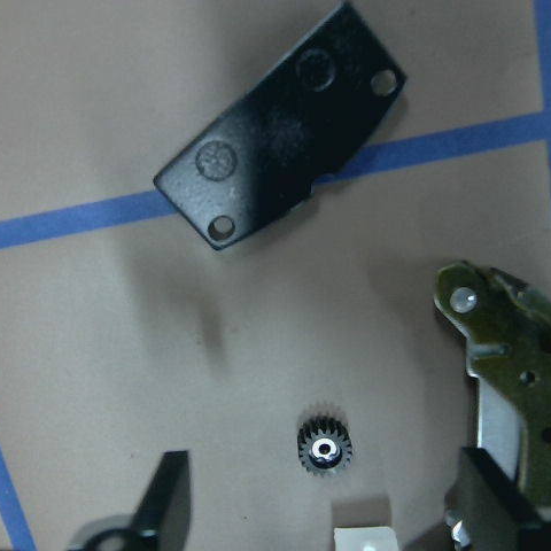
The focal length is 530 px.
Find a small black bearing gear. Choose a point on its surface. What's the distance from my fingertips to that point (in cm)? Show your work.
Where the fingertips would meet: pixel (322, 468), depth ~ 16.0 cm
Small black bearing gear: pixel (325, 444), depth ~ 21.3 cm
Forward = object depth - fingertip depth = 21.3 - 16.0 = 5.3 cm
Right of the fingertips ~ 0.5 cm
Down from the fingertips ~ 1.0 cm
Distance = sqrt(forward**2 + right**2 + down**2) = sqrt(5.3**2 + 0.5**2 + 1.0**2) = 5.4 cm
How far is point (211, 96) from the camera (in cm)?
18.1
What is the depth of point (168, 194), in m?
0.181
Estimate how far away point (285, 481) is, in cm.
21.8
